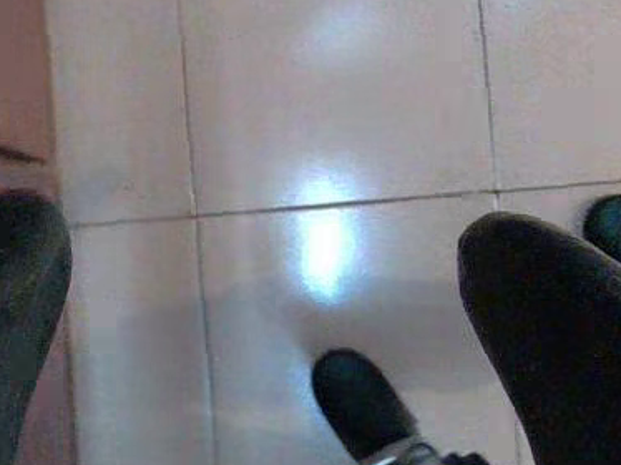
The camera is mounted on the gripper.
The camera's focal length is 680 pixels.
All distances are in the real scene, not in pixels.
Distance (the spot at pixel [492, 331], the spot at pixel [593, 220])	24.2 inches
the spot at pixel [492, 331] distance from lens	3.9 inches
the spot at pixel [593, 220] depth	26.2 inches
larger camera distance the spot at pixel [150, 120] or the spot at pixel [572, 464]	the spot at pixel [150, 120]
